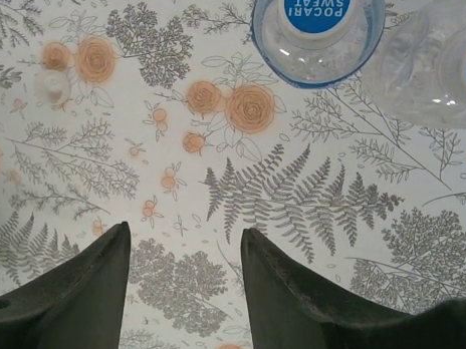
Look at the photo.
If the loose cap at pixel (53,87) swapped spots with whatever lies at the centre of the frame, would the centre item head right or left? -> left
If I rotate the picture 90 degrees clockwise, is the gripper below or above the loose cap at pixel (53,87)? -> below
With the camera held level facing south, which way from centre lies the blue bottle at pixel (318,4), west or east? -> west
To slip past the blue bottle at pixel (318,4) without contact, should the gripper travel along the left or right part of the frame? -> left
